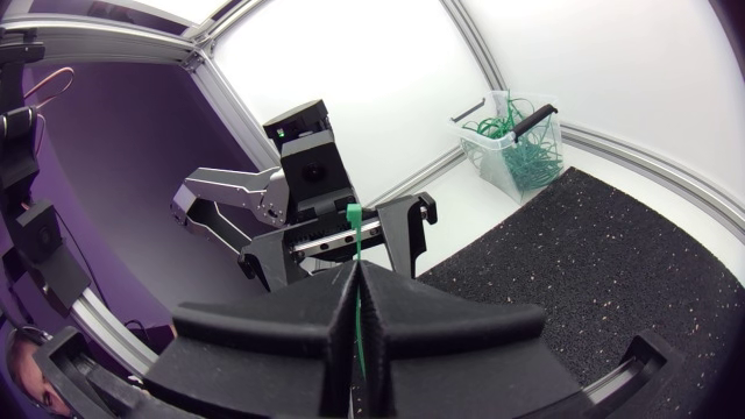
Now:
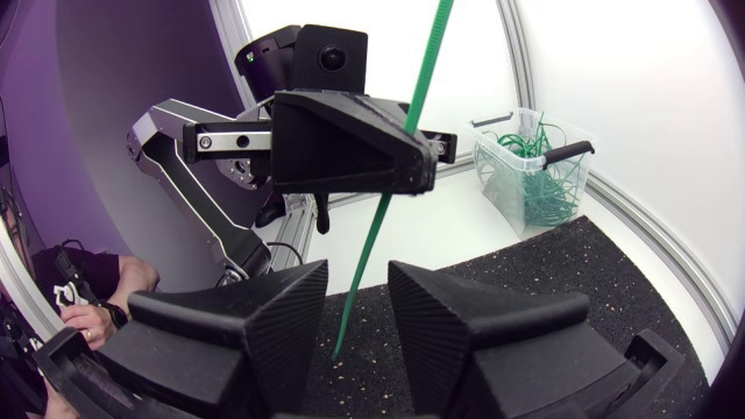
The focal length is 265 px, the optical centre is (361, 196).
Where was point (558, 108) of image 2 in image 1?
[523, 80]
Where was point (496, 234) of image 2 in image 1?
[499, 207]
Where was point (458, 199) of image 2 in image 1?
[462, 187]
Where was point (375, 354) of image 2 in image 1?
hidden
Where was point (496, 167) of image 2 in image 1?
[482, 151]
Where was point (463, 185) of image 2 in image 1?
[463, 174]
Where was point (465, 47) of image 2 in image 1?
[426, 53]
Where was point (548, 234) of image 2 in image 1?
[543, 193]
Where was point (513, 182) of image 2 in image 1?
[498, 159]
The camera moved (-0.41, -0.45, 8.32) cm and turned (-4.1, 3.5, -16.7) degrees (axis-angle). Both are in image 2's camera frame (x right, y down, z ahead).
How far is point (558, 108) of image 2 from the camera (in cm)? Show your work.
In image 1: (523, 80)
Lens distortion: too large to triangulate
Depth by eye ≈ 52.6 cm
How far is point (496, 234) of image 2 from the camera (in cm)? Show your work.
In image 1: (499, 207)
Lens distortion: too large to triangulate
Depth by eye ≈ 46.1 cm
